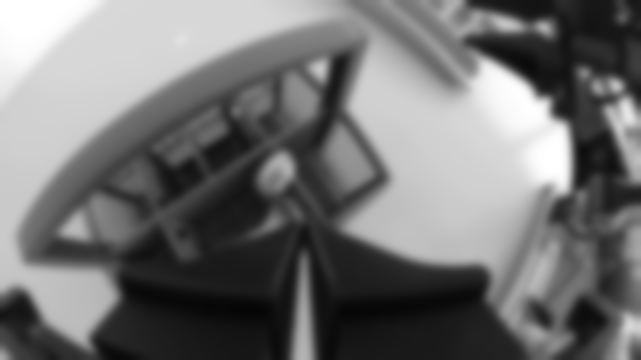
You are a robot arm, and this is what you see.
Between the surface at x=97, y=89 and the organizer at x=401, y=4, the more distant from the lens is the organizer at x=401, y=4.
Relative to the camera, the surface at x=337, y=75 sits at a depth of 5.9in.
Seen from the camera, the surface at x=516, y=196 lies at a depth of 13.8in.
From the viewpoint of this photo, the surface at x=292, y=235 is 3.3in away.
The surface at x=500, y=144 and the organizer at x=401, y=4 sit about 12.1in from each other.
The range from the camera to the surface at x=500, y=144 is 14.5in.
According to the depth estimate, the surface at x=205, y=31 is 12.9in from the camera.
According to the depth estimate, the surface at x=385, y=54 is 14.5in from the camera.
